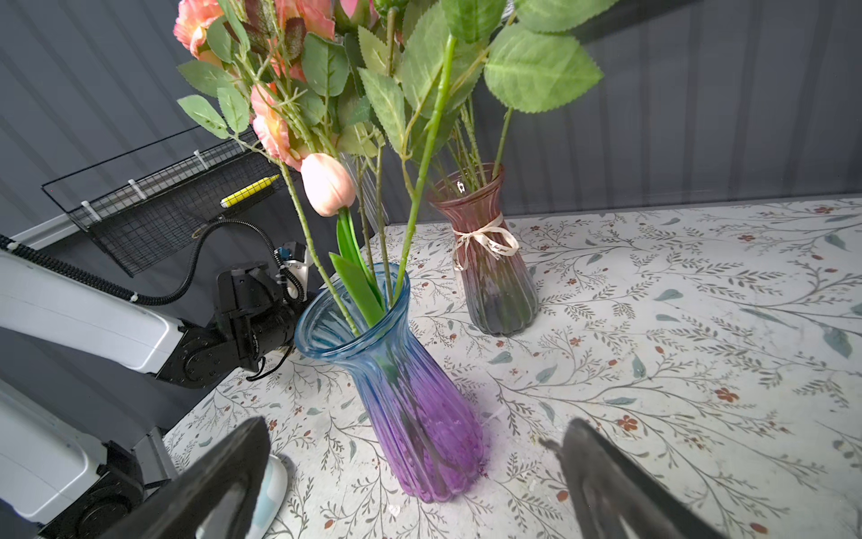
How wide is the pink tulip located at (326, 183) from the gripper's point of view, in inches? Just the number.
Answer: 1.3
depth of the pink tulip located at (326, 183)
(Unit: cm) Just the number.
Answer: 21.2
